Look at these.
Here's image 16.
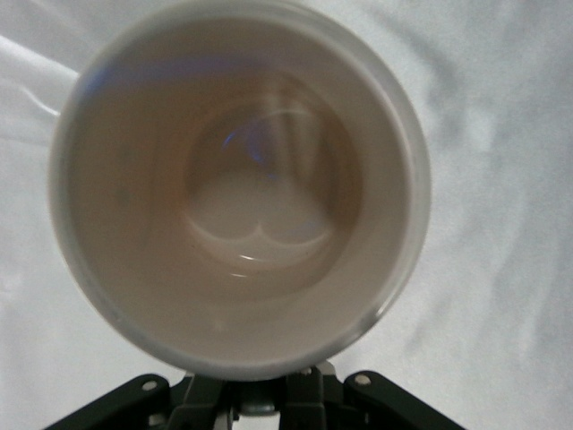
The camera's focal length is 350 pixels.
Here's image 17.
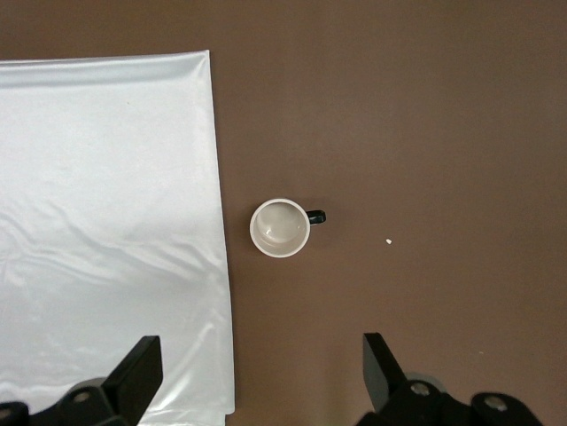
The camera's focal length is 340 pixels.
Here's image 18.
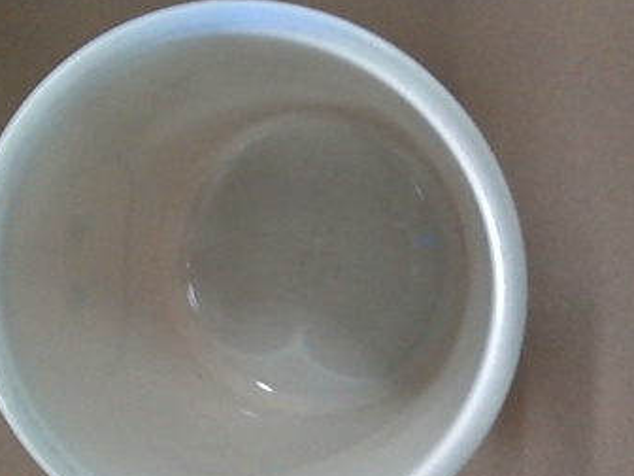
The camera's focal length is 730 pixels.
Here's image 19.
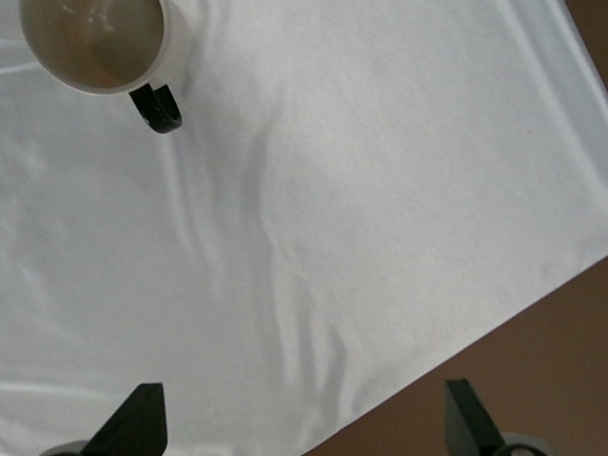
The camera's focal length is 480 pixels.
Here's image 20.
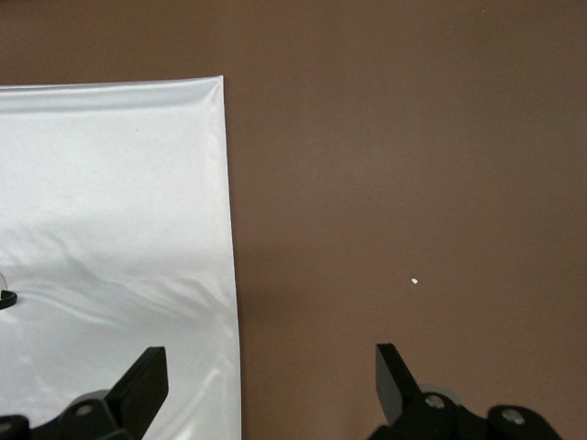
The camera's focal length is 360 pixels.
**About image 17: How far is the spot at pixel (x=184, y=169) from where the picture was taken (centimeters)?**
61.3

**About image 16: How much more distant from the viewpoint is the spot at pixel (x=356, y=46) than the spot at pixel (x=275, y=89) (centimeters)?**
3.1

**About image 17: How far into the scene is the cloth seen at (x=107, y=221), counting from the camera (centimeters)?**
62.2

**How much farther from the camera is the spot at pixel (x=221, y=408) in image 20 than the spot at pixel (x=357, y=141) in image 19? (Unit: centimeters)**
18.8

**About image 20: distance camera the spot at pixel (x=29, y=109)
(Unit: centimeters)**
58.2

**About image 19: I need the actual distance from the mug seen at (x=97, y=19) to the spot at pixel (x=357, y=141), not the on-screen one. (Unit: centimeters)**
23.3

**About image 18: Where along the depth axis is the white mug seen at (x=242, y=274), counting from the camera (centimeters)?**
21.3

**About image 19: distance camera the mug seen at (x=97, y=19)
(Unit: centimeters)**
38.3

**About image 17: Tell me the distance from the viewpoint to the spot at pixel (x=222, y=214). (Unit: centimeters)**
62.5

